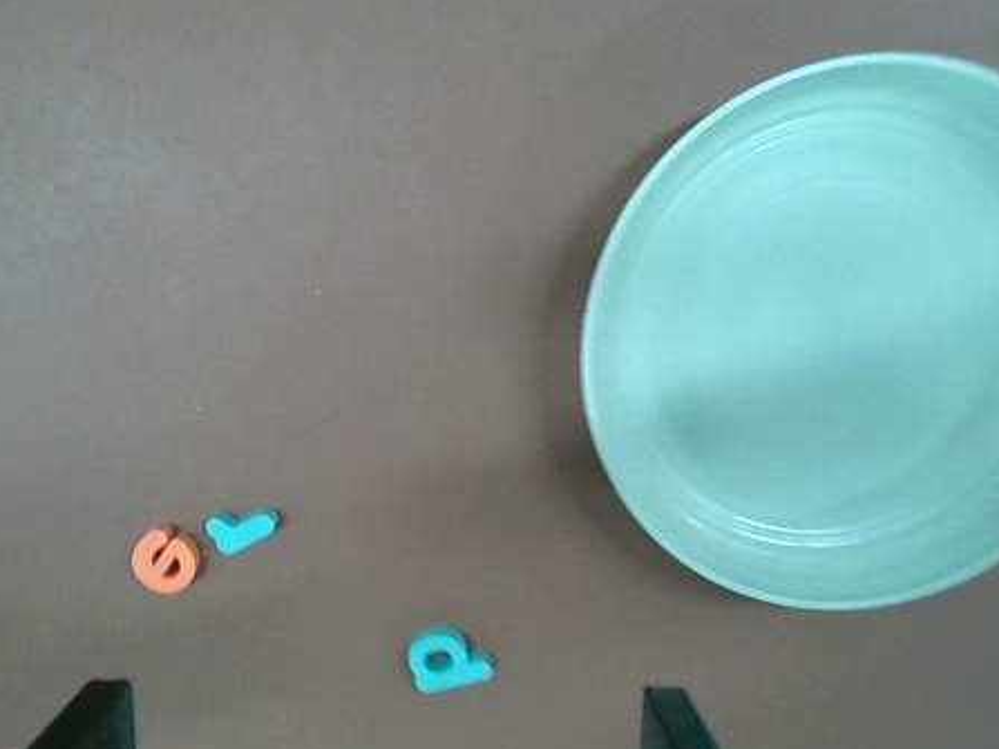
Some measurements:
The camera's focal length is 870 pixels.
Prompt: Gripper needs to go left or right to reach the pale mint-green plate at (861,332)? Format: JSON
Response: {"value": "right"}

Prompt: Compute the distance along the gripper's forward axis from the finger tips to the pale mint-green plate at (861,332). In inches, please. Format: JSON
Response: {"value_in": 6.5}

